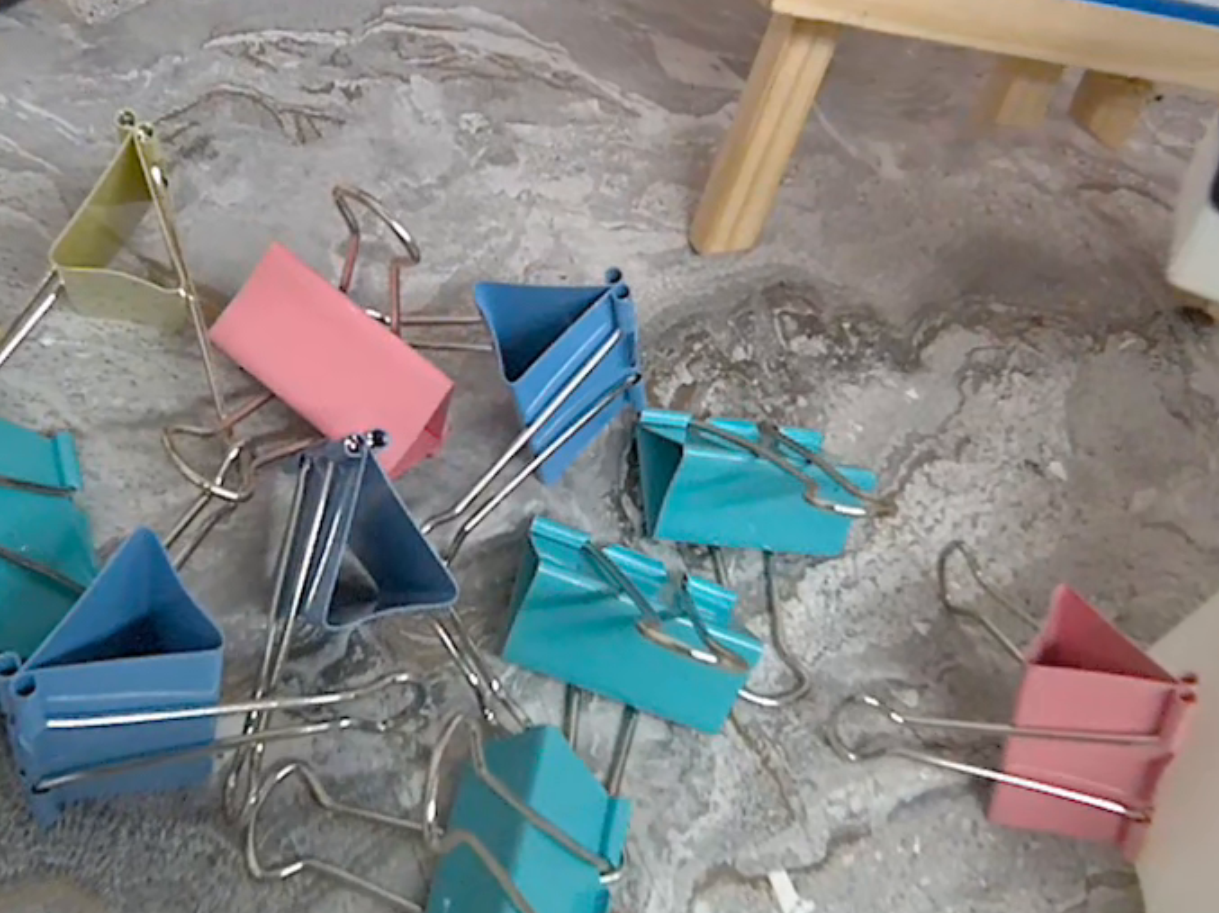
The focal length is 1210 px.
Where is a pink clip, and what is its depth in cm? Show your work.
Position in the image: (357, 382)
Endpoints: (241, 290), (438, 448)
Apparent span = √((438 - 241)² + (448 - 290)²) = 253 px
True span ≈ 5.3 cm
Depth = focal length × true span / apparent span = 1210 × 5.3 / 253 = 25.3 cm
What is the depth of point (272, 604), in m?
0.235
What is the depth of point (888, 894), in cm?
25.7
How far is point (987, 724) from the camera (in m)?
0.286
